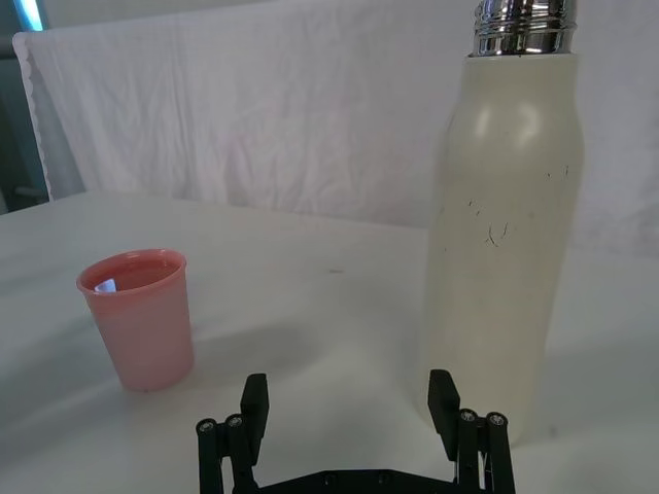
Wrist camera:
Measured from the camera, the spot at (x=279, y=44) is 0.612 m away.
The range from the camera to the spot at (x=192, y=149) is 0.759 m.
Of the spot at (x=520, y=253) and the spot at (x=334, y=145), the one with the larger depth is the spot at (x=334, y=145).
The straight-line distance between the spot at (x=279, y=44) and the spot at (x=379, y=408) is 0.555 m.
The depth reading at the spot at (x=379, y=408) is 0.264 m.
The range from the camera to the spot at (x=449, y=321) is 0.210 m.
